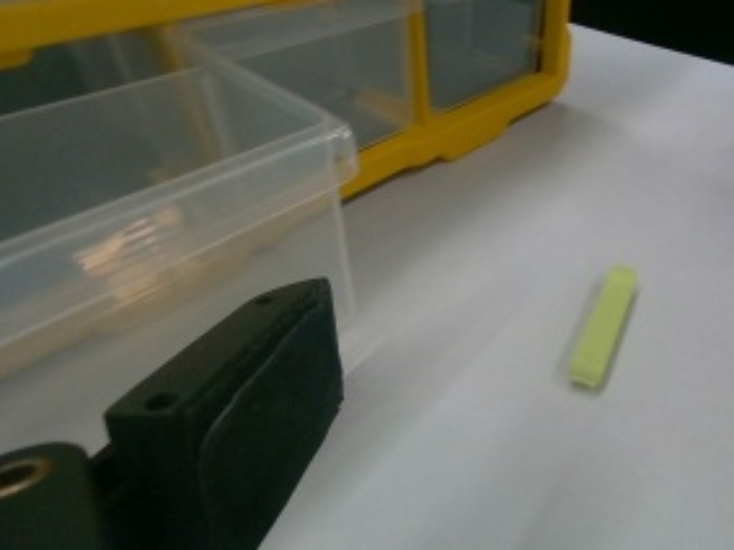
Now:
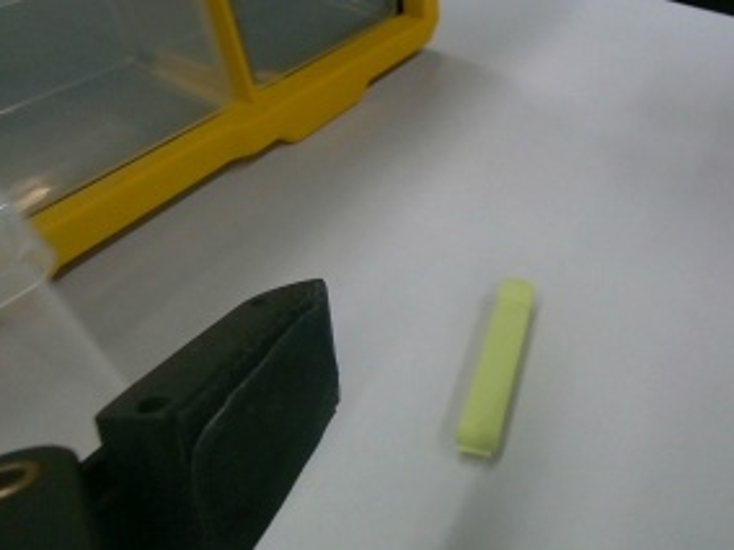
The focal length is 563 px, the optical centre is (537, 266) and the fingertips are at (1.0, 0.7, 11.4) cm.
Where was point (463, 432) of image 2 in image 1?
[575, 365]
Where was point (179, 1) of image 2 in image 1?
[388, 50]
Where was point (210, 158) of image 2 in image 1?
[389, 165]
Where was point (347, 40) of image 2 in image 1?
[495, 88]
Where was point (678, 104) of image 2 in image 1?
out of view
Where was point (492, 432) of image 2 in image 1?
[597, 370]
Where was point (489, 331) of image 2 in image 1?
[599, 301]
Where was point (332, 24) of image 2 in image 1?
[481, 77]
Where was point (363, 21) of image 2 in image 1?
[507, 76]
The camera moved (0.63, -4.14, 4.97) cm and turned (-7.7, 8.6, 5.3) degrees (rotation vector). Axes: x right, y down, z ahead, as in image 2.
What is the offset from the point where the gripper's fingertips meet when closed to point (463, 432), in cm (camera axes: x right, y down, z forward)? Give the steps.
In image 1: (575, 365)
Lens distortion: small
With the camera's turn undone = (575, 365) rotated by (7.7, -8.6, -5.3) degrees = (496, 288)
Disparity in y = 288 - 432 = -144 px
Pixels from centre = 288 - 266 = 22 px
Depth = (focal length · move down - pixels from centre · move ahead) / disparity = (563 · (-4.14) - 22 · 4.97) / (-144) = (-2330.82 - 109.34) / (-144) = -2440.16 / (-144) = 16.9 cm
Right of the camera = (x - centre x) · depth / focal length = (463 - 537) · 16.9 / 563 = -2.2 cm
Down from the camera = (y - centre y) · depth / focal length = (432 - 266) · 16.9 / 563 = 5.0 cm
Offset = (right, down, depth) - fingertips = (-2.2, 5.0, 16.9) - (1.0, 0.7, 11.4) = (-3.2, 4.3, 5.5) cm
If I closed now, would that point be between the fingertips? no
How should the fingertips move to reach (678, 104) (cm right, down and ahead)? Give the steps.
In image 1: out of view, so can't triangulate
Estimated depth ≈ 33.5 cm
Right of the camera = (x - centre x) · depth / focal length = (678 - 537) · 33.5 / 563 = 8.4 cm
Down from the camera = (y - centre y) · depth / focal length = (104 - 266) · 33.5 / 563 = -9.6 cm
Offset = (right, down, depth) - fingertips = (8.4, -9.6, 33.5) - (1.0, 0.7, 11.4) = (7.4, -10.3, 22.1) cm
If I closed now, would that point be between the fingertips? no
